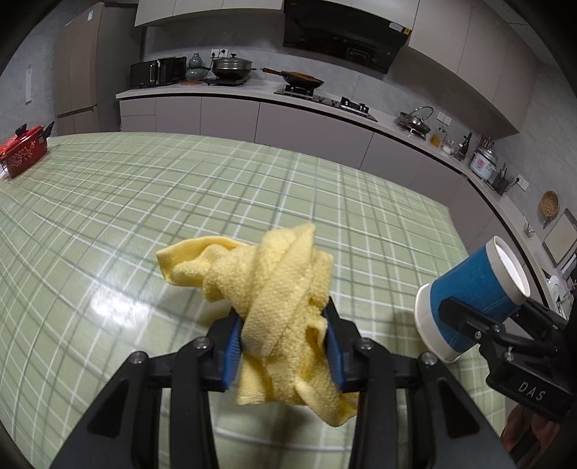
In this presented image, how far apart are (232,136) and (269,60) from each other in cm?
80.8

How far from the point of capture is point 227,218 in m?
0.23

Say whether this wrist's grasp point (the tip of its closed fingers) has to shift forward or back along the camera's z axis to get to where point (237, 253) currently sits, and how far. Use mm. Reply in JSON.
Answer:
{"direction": "back", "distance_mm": 31}

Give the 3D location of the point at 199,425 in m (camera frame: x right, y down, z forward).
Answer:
(-0.021, 0.046, 0.039)

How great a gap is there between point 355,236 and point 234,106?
1.40 m

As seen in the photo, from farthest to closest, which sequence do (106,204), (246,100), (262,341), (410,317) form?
(246,100)
(106,204)
(410,317)
(262,341)

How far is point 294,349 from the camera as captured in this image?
0.268 ft

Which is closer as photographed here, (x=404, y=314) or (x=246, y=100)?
(x=404, y=314)

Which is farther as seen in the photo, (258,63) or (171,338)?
(258,63)

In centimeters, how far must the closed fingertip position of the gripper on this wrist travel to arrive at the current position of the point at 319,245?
11.2

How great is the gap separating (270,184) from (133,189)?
0.624 feet

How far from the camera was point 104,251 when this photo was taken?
0.555 feet

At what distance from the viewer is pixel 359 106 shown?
131.4 centimetres

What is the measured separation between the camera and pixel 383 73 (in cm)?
123.0

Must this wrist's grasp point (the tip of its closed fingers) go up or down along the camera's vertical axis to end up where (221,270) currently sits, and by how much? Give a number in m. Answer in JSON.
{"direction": "up", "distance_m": 0.023}

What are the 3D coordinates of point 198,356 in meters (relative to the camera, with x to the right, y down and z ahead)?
(-0.029, 0.039, 0.067)

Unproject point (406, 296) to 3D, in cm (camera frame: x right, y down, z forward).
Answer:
(13.2, 5.3, 20.2)

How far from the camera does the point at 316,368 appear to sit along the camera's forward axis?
0.08m

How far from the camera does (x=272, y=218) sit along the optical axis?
24.6 cm

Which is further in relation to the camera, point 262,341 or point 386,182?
point 386,182

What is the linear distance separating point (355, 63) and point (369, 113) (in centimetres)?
46.7

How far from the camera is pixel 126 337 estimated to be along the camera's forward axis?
125mm

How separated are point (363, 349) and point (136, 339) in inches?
5.96

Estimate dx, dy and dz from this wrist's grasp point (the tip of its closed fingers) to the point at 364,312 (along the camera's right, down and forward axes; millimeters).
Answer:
(75, 25, 51)

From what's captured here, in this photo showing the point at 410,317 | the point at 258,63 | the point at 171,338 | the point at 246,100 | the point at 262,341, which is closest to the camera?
the point at 262,341

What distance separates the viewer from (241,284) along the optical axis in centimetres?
9.2

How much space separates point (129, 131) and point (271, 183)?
1.94m
